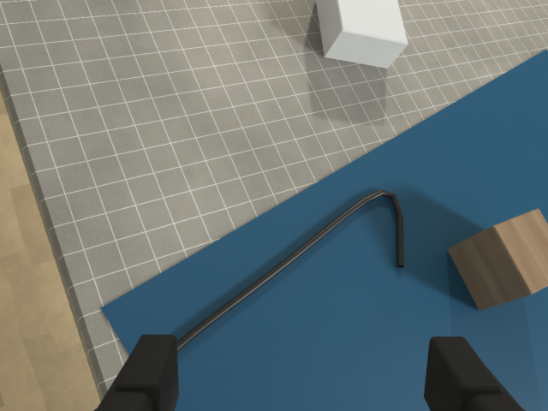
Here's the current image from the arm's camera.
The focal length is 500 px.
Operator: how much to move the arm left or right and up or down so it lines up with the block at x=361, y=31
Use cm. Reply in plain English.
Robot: To face the block at x=361, y=31 head-on, the hand should translate 4.5 centimeters right and 10.0 centimeters up.
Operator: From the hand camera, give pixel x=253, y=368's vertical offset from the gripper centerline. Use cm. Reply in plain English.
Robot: Seen from the wrist camera, pixel x=253, y=368 sits off the gripper axis vertically, at 4.5 centimeters down.
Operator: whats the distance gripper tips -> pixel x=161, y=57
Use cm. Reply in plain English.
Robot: The separation between the fingertips and pixel x=161, y=57 measures 18.8 centimeters.
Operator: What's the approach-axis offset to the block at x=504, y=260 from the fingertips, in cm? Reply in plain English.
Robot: The fingertips would draw level with the block at x=504, y=260 after a forward move of 10.9 centimeters.
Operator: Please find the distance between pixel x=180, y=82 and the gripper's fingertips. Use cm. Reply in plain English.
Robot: Pixel x=180, y=82 is located 17.5 centimeters from the end effector's fingertips.
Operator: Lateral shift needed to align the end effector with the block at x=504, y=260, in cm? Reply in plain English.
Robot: For the fingers to line up with the block at x=504, y=260, the hand should shift 10.6 centimeters right.
